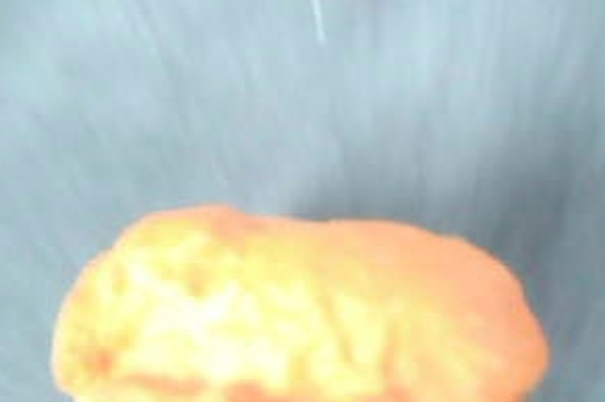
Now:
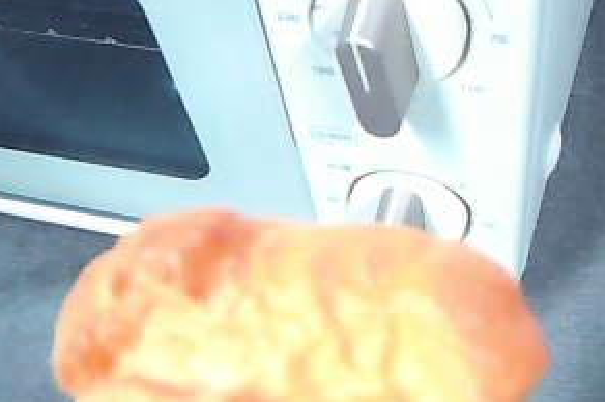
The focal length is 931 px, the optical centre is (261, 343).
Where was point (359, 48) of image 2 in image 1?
out of view
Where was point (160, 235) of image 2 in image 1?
moved
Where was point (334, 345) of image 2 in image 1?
moved
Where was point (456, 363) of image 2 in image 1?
moved
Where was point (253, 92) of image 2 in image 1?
out of view
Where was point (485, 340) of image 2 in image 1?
moved
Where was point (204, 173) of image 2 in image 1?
out of view
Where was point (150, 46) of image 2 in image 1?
out of view
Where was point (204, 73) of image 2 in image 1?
out of view
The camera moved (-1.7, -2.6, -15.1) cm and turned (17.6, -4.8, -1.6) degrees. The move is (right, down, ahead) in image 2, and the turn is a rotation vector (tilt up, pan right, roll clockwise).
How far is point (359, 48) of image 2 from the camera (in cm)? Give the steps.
Same point in image 1: out of view, so can't triangulate
Depth ≈ 19.6 cm
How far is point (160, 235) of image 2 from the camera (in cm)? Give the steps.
Same point in image 1: it moved, so can't triangulate
Depth ≈ 9.5 cm
